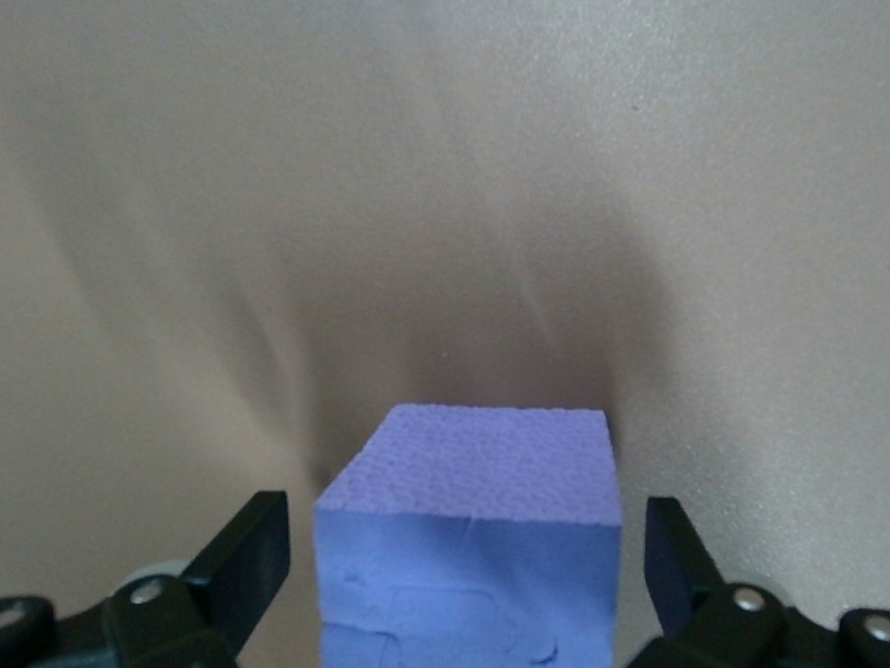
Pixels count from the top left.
The soft purple foam cube located at (467,530) sits 5 centimeters from the gripper's fingertips.
